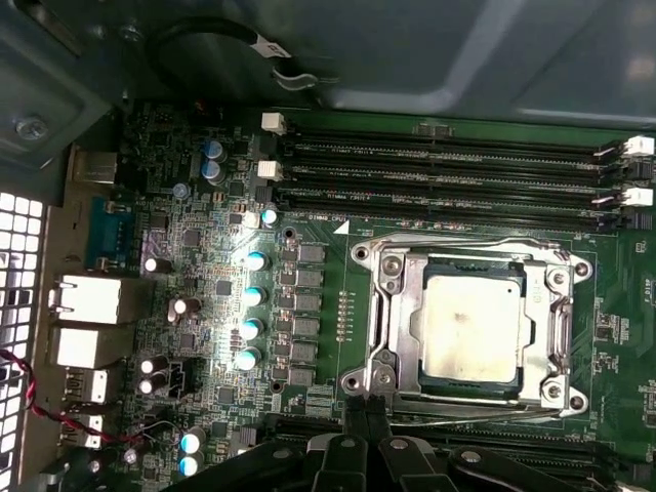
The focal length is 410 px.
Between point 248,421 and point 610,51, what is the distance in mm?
189

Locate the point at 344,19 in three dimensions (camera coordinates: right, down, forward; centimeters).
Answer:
(0.6, -7.4, 12.7)

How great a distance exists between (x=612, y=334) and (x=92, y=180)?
0.222 meters

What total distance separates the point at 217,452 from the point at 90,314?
0.079m

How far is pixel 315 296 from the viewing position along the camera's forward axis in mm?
169

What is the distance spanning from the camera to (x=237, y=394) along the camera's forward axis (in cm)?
17.5

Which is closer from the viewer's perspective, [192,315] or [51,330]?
[51,330]

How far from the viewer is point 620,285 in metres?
0.172

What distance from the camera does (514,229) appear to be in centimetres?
17.4

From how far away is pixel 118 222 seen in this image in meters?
0.174

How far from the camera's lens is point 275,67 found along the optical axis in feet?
0.505

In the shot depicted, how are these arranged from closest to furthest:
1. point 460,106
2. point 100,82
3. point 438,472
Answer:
point 438,472 < point 100,82 < point 460,106

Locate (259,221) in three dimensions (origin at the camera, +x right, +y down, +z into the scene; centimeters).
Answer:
(-2.9, -1.4, 17.8)

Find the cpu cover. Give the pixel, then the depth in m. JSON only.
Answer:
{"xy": [545, 330], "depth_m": 0.165}

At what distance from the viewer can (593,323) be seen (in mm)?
171

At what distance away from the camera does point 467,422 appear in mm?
169

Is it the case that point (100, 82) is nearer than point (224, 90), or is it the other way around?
point (100, 82)

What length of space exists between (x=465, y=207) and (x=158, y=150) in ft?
0.457
